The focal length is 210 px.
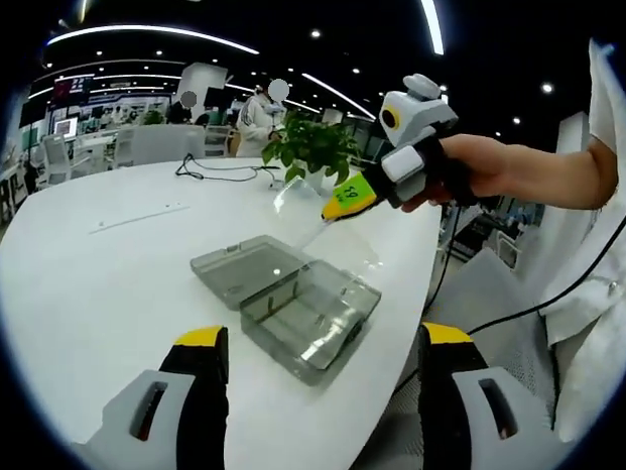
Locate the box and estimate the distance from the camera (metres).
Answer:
[296,357], 0.172 metres

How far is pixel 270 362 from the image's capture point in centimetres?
20.0

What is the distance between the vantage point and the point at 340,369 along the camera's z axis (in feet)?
0.688

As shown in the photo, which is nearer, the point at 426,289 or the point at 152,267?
the point at 152,267

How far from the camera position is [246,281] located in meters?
0.273

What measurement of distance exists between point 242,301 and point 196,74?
597.5cm

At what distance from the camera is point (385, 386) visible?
192 millimetres

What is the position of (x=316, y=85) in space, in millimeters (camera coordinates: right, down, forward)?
(39, -3745, 4363)

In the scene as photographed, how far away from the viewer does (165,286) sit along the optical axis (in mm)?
247

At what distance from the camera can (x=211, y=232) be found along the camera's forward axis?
0.406 meters

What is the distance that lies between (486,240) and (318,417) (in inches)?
117.52

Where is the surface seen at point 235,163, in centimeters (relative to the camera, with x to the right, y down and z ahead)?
(-41.6, -37.8, 103.8)

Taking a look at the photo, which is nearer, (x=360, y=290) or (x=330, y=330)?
(x=330, y=330)

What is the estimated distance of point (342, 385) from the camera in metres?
0.189

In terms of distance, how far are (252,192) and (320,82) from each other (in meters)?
5.034

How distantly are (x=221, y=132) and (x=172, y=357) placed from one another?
11.072 feet

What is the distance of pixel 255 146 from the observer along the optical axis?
56.32 inches

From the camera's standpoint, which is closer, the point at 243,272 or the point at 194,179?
the point at 243,272
